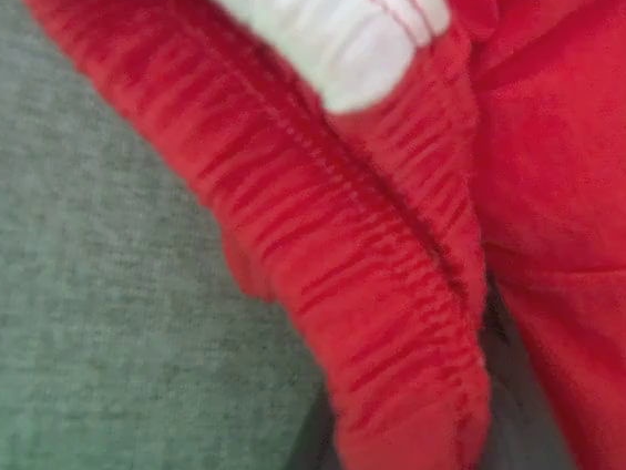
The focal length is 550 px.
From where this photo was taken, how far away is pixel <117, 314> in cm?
8.1 centimeters
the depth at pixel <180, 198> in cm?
8.4 centimeters
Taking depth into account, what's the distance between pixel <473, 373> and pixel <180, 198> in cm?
4.7 centimeters
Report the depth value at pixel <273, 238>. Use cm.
6.6 centimeters
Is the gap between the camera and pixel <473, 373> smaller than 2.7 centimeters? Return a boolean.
false
